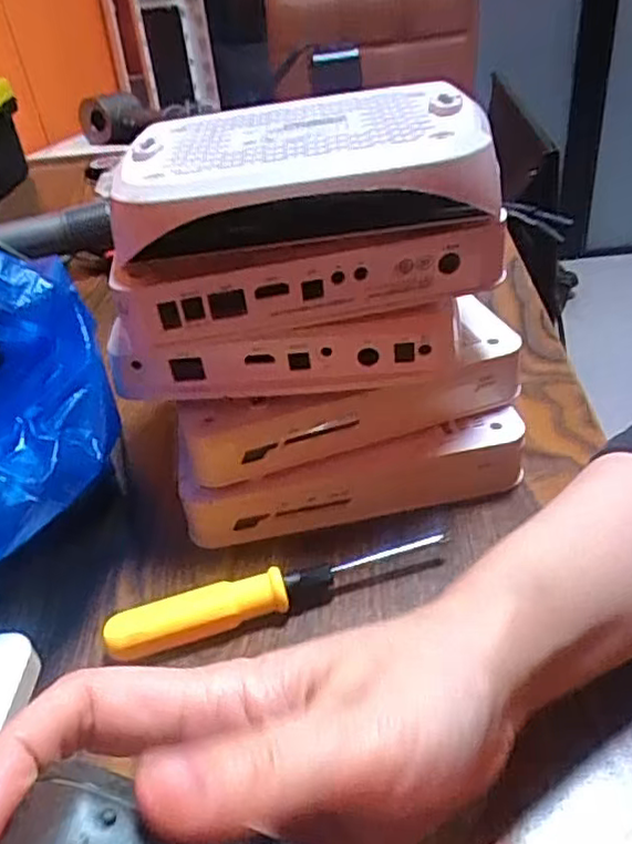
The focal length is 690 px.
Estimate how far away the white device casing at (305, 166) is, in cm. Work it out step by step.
Opposite edges: (109, 193), (493, 144)
Actual size across the line of sight ≈ 17.7 cm
Size in the image = √((493 − 109)² + (193 − 144)²) = 387 px
Distance from the camera = focal length × actual size / size in the image = 690 × 17.7 / 387 = 31.6 cm
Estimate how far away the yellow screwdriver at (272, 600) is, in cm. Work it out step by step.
Opposite edges: (103, 643), (446, 537)
Actual size across the line of sight ≈ 16.4 cm
Size in the image = √((446 − 103)² + (643 − 537)²) = 359 px
Distance from the camera = focal length × actual size / size in the image = 690 × 16.4 / 359 = 31.5 cm
